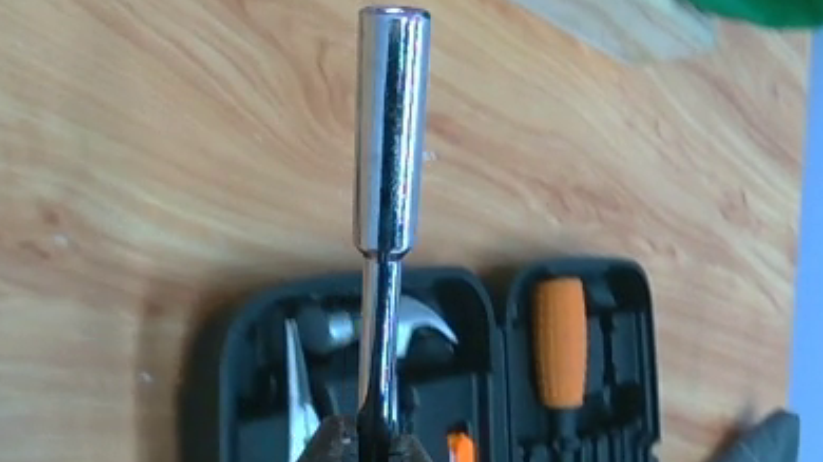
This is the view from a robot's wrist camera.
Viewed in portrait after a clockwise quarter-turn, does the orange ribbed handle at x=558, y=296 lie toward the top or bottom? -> bottom
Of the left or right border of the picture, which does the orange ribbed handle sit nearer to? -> right
